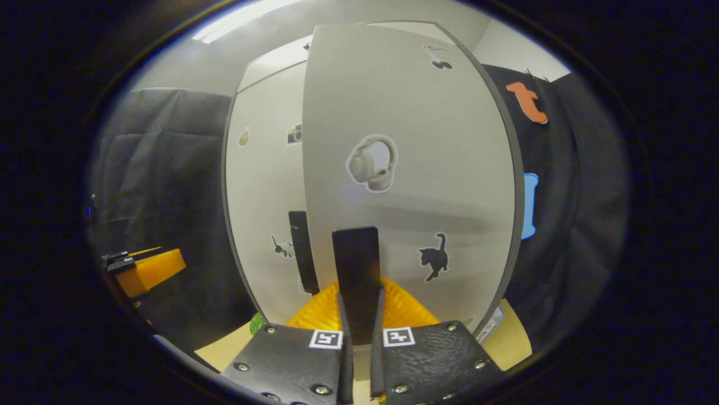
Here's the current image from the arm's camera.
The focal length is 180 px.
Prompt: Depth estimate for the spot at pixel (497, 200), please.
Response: 12.2 centimetres

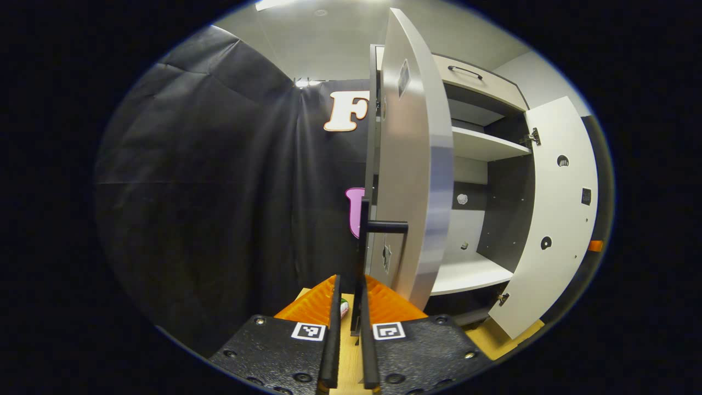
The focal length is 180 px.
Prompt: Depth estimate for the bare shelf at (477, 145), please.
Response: 38.2 centimetres

